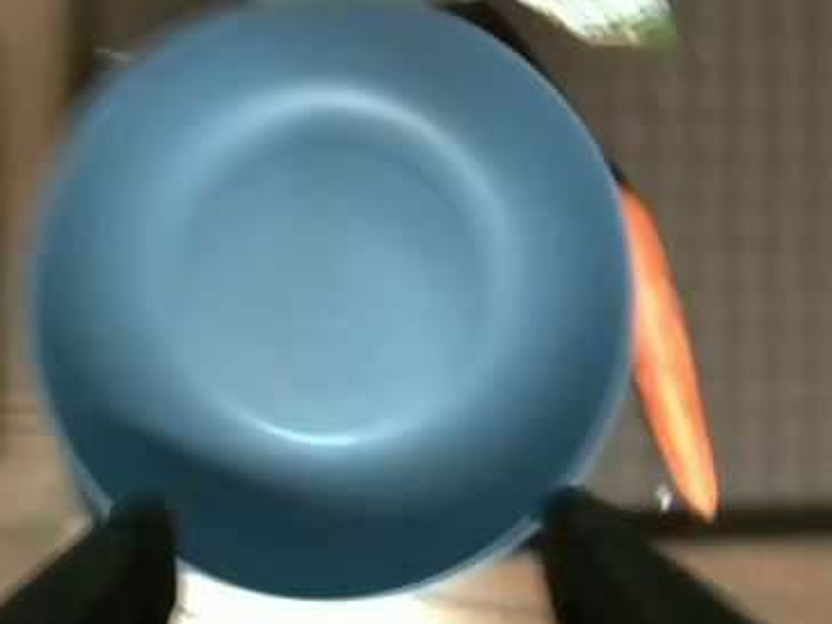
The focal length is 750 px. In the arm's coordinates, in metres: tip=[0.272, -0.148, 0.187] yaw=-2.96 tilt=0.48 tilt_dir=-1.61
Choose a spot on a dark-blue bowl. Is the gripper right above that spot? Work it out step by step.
Dark-blue bowl: at (330, 298)
Spot straight below the gripper: (295, 356)
Gap right in the picture ≈ 0.013 m
Gap up in the picture ≈ 0.022 m
Picture right, in the arm's axes = (cos(yaw), sin(yaw)) = (cos(-2.96), sin(-2.96)) = (-0.984, -0.181)
Picture up, in the arm's axes = (-sin(yaw), cos(yaw)) = (0.181, -0.984)
Move = gap right · picture right + gap up · picture up = 0.013 · (-0.984, -0.181) + 0.022 · (0.181, -0.984) = (-0.009, -0.024) m
Goal = tip + move = (0.272, -0.148) + (-0.009, -0.024) = (0.263, -0.172) m
Distance to move = √((-0.009)² + (-0.024)²) = 0.026 m
Lined up (within 0.02 m)? 0.026 ≥ 0.02, so no
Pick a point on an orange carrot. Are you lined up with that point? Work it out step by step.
Orange carrot: at (664, 369)
Spot straight below the gripper: (295, 356)
Gap right in the picture ≈ 0.140 m
Gap up in the picture ≈ -0.003 m
Picture right, in the arm's axes = (cos(yaw), sin(yaw)) = (cos(-2.96), sin(-2.96)) = (-0.984, -0.181)
Picture up, in the arm's axes = (-sin(yaw), cos(yaw)) = (0.181, -0.984)
Move = gap right · picture right + gap up · picture up = 0.140 · (-0.984, -0.181) + (-0.003) · (0.181, -0.984) = (-0.138, -0.022) m
Goal = tip + move = (0.272, -0.148) + (-0.138, -0.022) = (0.134, -0.170) m
Distance to move = √((-0.138)² + (-0.022)²) = 0.140 m
Lined up (within 0.02 m)? 0.140 ≥ 0.02, so no
